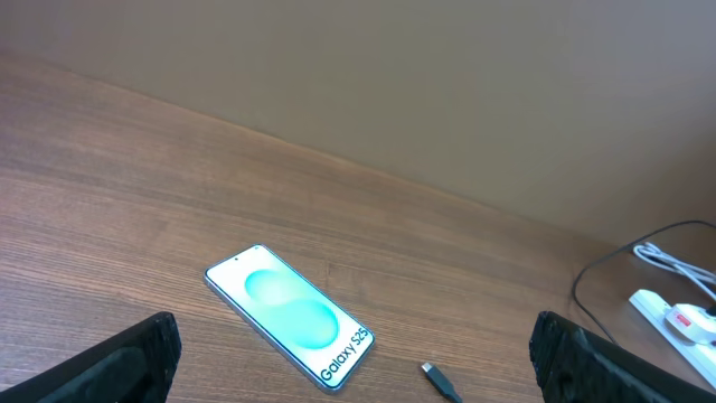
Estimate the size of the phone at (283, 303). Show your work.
Physical size ≈ 14.7 cm
Edges: (232, 257), (354, 367)
Size in pixels = √((354 - 232)² + (367 - 257)²) = 164 px
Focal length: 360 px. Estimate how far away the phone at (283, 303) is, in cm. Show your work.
Distance from the camera = focal length · physical size / size in pixels = 360 · 14.7 / 164 = 32.3 cm
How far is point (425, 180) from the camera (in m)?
0.67
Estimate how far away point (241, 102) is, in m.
0.57
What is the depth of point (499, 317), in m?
0.42
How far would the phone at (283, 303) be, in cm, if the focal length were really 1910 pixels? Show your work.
Distance from the camera = focal length · physical size / size in pixels = 1910 · 14.7 / 164 = 171.2 cm
